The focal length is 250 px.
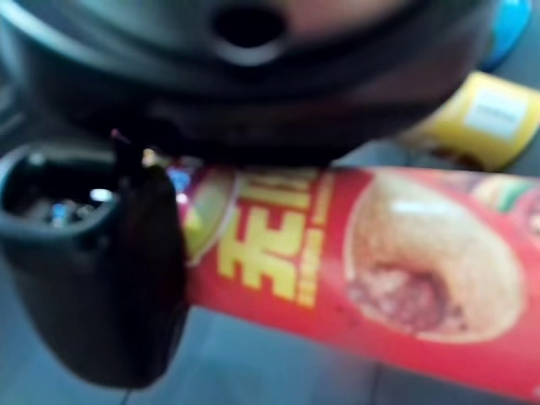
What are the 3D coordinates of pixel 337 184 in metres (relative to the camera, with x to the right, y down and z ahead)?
(0.021, -0.008, 0.080)

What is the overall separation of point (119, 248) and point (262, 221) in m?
0.040

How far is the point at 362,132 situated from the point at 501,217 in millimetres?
47

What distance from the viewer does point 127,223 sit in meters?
0.064

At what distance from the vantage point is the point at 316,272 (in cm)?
7.6

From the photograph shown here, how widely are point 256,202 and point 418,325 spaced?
0.058m

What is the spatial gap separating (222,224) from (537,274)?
3.37 inches

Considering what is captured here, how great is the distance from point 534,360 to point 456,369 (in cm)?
1.8

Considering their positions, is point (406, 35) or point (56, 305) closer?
point (406, 35)

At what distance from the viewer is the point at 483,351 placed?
0.215ft

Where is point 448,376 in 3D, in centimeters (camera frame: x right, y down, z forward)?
(5.2, 4.8, 7.3)

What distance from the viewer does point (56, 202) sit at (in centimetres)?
6.6

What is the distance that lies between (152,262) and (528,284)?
100 millimetres

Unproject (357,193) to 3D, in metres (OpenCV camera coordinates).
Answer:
(0.027, -0.005, 0.078)

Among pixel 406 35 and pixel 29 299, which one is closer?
pixel 406 35

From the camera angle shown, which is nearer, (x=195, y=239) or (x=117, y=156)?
(x=117, y=156)

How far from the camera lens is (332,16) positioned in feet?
0.141

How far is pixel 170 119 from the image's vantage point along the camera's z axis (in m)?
0.056

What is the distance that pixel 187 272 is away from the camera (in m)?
0.087

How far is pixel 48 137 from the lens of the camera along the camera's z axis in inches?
2.37

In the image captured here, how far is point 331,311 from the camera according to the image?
7.7cm
